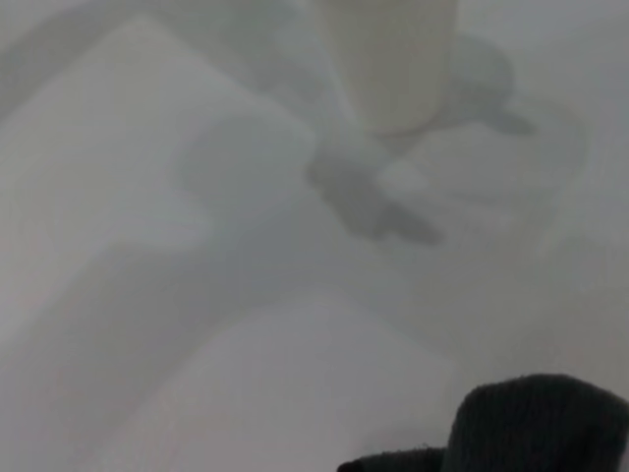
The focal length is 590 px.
Question: how far away is the surface at <320, 151> from the camera in this shot
Answer: 30.6 cm.

Question: Please estimate how far the surface at <5, 142> lies from the surface at <583, 317>.
Answer: 32.6 cm.

Question: Which object lies further away from the lens, the surface at <365, 362> or the surface at <7, 128>?
Answer: The surface at <7, 128>.

Question: Which one is more distant from the lens: the surface at <5, 142> or the surface at <217, 422>?
Answer: The surface at <5, 142>.

